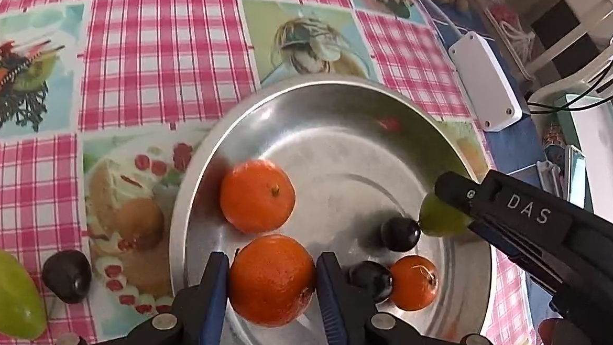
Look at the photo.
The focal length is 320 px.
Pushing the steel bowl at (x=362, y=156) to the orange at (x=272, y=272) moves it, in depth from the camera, closer
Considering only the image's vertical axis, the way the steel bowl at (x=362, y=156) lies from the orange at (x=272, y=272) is up.
